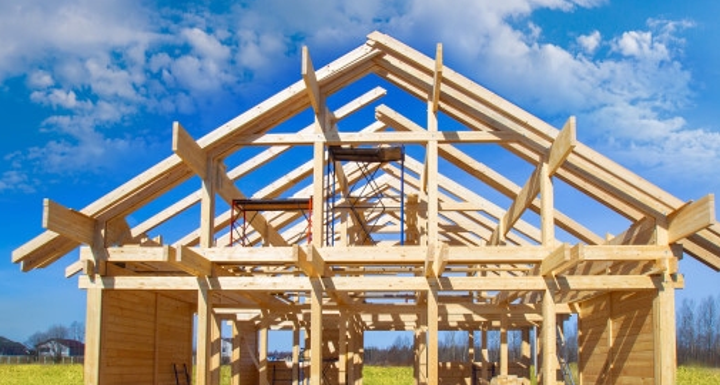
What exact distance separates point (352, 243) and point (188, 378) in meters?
5.54

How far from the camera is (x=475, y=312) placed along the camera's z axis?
17.2 m

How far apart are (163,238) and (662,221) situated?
402 inches

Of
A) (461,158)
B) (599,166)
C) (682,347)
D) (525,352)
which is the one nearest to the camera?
(599,166)

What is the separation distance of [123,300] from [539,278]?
7.95m

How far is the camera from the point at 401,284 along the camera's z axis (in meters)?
13.9

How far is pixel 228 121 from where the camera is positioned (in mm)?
14355

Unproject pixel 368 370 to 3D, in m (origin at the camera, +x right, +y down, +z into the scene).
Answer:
(0.45, 9.28, 42.57)

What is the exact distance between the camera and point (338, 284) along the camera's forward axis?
45.8 ft

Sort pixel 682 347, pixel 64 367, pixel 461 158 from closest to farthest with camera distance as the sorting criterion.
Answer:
pixel 461 158
pixel 64 367
pixel 682 347

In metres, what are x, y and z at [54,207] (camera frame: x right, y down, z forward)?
(-4.81, 0.24, 12.98)

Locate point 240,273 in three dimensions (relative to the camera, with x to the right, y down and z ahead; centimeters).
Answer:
(-245, 165, 1677)

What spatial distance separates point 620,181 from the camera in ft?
42.9

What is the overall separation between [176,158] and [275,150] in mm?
2262

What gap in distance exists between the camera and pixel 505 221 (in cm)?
1707

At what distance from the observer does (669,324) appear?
42.9ft

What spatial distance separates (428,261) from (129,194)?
17.5 feet

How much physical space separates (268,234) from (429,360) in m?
6.37

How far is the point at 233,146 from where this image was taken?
48.1 ft

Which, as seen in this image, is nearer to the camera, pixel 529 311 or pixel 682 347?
pixel 529 311

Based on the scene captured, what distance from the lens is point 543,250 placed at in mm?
13494

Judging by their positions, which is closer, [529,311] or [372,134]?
[372,134]

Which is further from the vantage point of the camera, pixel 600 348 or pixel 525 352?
pixel 525 352
